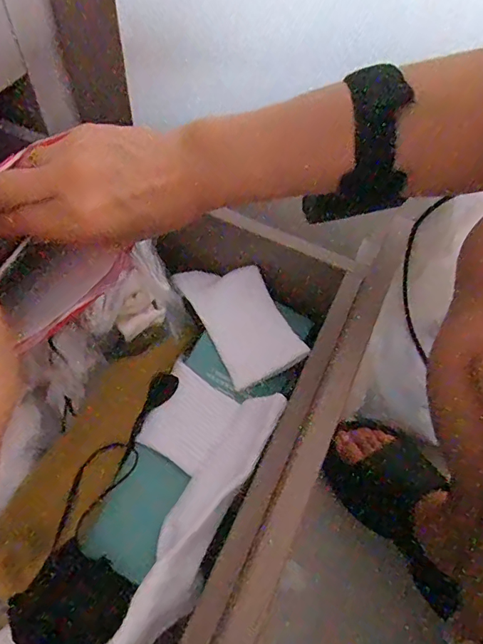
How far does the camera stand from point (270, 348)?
1.384 ft

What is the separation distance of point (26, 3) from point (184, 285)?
285 millimetres

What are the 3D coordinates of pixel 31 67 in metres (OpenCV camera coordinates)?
(-0.202, -0.245, 0.432)

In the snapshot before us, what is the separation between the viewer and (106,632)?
0.993 ft

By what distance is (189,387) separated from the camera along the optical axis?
0.39 m

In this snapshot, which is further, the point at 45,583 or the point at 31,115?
the point at 31,115

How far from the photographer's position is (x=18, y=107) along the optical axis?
452 millimetres

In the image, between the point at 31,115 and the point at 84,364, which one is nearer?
the point at 84,364

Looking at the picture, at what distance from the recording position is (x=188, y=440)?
1.218ft

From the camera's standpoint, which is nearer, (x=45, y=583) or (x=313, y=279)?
(x=45, y=583)

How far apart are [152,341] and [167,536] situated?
0.16 m

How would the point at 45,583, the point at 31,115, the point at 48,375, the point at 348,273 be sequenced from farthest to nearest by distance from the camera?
the point at 31,115, the point at 348,273, the point at 48,375, the point at 45,583

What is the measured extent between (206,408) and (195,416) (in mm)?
11

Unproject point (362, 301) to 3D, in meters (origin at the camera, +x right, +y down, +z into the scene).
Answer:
(0.113, -0.019, 0.419)

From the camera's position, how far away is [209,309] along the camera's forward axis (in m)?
0.44

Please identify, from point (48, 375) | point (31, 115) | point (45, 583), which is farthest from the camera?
point (31, 115)

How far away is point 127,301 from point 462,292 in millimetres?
281

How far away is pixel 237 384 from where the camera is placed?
0.40 metres

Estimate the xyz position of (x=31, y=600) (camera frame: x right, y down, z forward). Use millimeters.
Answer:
(-138, 183, 296)

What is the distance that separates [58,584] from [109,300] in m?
0.23

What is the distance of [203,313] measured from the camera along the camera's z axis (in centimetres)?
44.1

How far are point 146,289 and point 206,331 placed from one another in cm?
6.8

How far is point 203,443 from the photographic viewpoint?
373 mm
